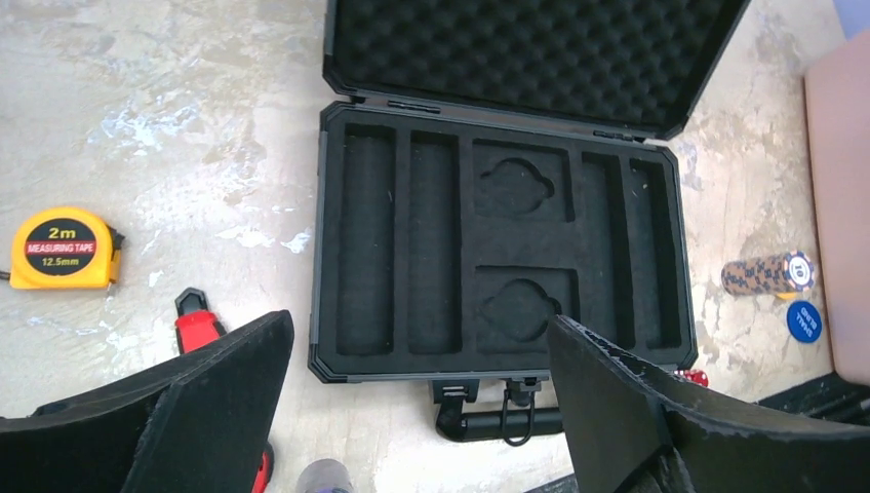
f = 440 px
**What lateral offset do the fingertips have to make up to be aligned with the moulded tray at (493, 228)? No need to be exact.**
right 5 centimetres

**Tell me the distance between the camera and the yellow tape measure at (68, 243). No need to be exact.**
30 centimetres

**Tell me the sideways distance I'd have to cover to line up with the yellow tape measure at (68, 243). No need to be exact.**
left 25 centimetres

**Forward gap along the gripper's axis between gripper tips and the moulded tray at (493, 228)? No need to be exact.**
17 centimetres

